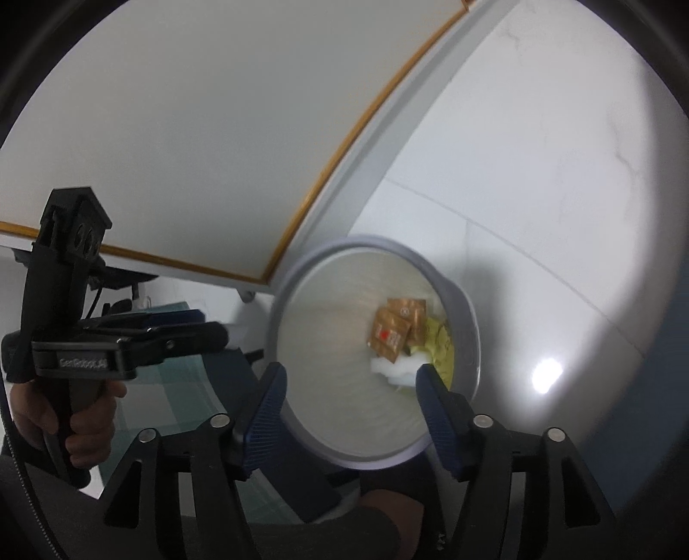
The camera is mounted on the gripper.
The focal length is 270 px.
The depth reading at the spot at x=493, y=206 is 38.0 centimetres.
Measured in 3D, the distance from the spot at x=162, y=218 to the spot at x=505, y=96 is 64.4 centimetres.
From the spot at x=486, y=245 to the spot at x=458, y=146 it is 20.6 centimetres.
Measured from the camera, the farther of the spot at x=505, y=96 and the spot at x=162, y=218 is the spot at x=505, y=96.
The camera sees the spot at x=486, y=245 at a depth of 38.6 centimetres.
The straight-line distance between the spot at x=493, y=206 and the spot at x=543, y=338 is 22.7 centimetres.
